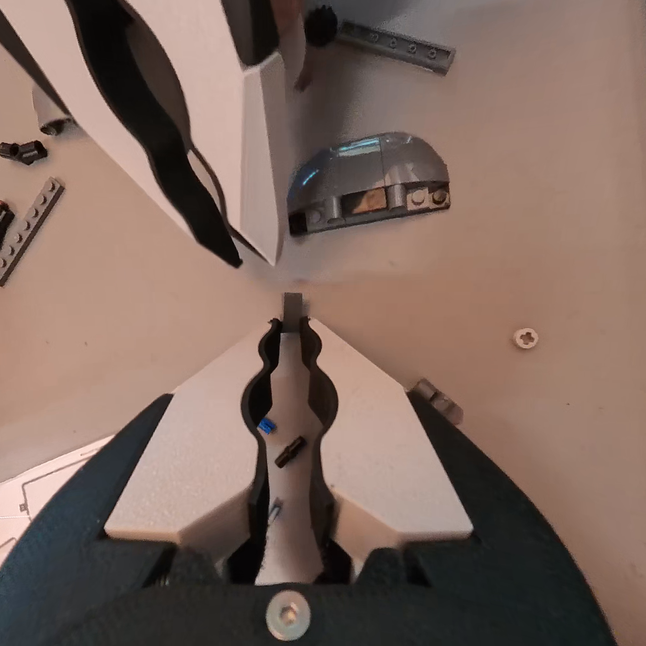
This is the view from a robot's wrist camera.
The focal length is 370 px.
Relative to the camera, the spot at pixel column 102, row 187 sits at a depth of 0.18 metres.
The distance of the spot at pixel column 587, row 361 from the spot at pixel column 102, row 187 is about 0.22 metres.
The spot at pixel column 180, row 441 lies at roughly 0.08 metres from the camera.
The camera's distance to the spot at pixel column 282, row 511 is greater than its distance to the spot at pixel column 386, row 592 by 0.10 metres.
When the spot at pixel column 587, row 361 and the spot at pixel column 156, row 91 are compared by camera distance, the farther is the spot at pixel column 587, row 361.
